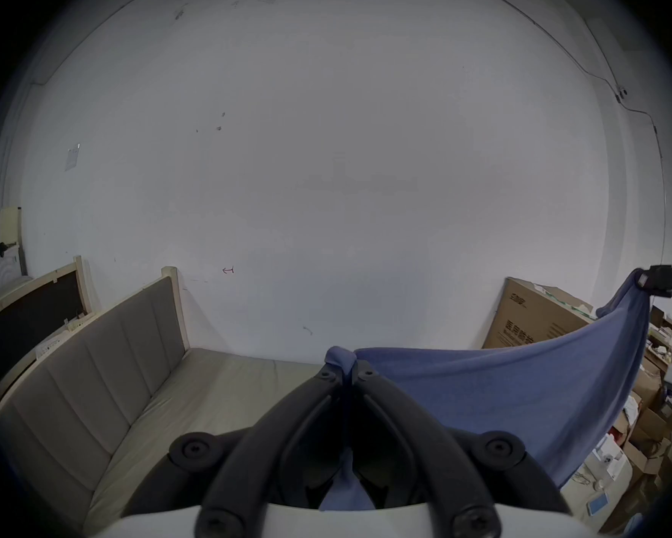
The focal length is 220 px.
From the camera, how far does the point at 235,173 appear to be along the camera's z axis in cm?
68.3

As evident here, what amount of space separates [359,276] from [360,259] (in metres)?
0.066

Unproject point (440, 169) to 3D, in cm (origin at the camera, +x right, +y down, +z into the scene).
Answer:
(39.6, -38.6, 70.8)

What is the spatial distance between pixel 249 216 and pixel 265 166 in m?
0.190

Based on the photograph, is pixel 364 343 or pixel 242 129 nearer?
pixel 242 129

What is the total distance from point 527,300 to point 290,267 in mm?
1032

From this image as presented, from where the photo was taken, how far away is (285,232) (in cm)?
75.3

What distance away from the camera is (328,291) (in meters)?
0.820

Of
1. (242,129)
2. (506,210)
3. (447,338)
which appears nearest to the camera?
(242,129)

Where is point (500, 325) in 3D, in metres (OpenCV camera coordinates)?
(0.821, 0.282, 0.850)

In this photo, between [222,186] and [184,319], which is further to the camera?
[184,319]

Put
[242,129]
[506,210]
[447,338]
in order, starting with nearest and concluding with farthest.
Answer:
[242,129], [506,210], [447,338]

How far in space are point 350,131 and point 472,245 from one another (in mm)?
670

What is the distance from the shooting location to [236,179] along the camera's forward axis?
2.261ft

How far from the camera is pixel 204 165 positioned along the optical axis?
66.3 cm

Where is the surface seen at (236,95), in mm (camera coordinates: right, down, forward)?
(-384, -658, 593)

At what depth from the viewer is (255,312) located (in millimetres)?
829

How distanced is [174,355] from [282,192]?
0.807 metres

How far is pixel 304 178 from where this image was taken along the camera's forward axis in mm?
705

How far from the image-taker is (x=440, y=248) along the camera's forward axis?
0.795 m

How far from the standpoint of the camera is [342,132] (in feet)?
2.180

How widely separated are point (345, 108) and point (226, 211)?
0.571 metres

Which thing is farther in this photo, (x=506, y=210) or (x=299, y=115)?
(x=506, y=210)
